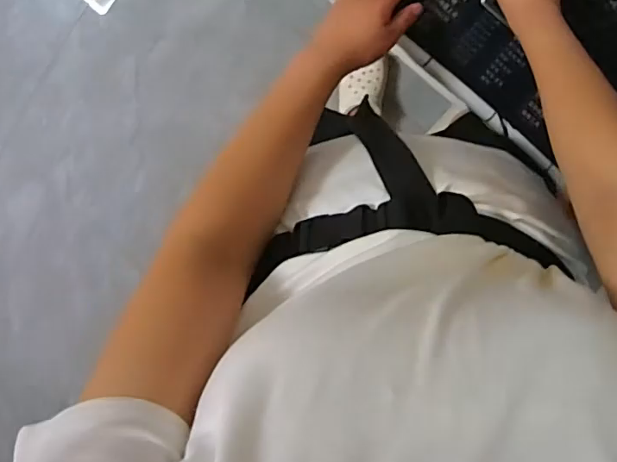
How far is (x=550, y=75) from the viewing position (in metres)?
0.365

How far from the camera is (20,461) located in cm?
23.5

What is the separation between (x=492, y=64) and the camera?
1.713ft

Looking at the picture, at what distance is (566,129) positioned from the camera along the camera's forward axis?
333 mm

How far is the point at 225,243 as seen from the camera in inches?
13.22

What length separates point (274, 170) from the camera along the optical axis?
14.61 inches

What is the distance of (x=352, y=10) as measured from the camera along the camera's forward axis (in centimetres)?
45.3

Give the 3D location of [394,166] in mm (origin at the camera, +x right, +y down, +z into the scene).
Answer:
(62, -47, 384)

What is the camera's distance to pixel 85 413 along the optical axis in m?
0.241

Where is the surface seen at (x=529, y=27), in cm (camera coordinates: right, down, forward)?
(18.8, -16.6, 39.7)

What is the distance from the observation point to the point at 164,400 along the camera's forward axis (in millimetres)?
270
